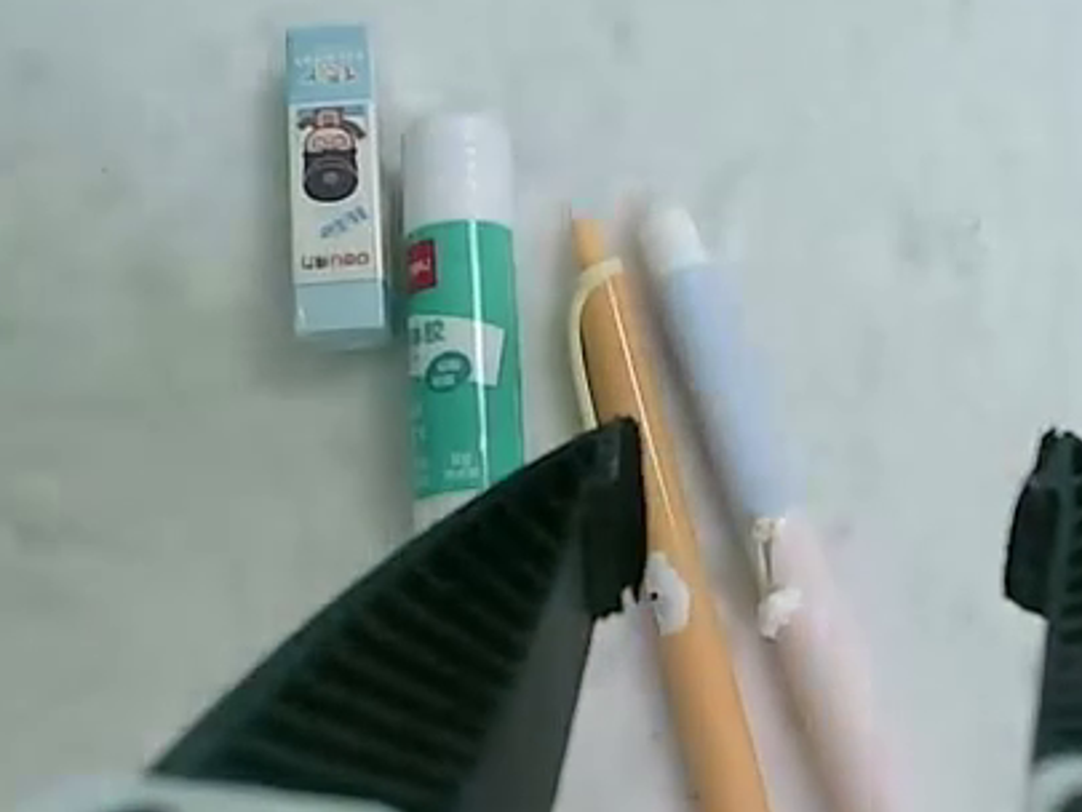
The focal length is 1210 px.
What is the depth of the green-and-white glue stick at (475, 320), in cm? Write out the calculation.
Real span ≈ 2.0 cm
Edges: (407, 323), (517, 319)
Span in pixels = √((517 - 407)² + (323 - 319)²) = 110 px
Distance = focal length · real span / span in pixels = 1210 · 2.0 / 110 = 22.0 cm
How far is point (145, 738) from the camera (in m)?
0.216
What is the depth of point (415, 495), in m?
0.219
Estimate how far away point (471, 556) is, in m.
0.108
